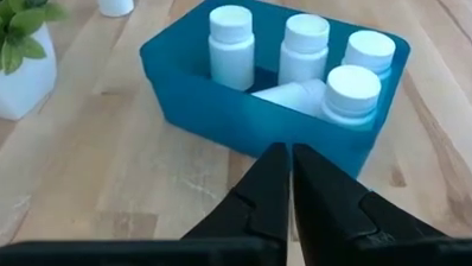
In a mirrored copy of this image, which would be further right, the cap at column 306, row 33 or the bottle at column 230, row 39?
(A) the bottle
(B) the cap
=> A
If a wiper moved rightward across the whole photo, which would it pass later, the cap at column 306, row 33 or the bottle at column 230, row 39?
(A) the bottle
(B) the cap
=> B
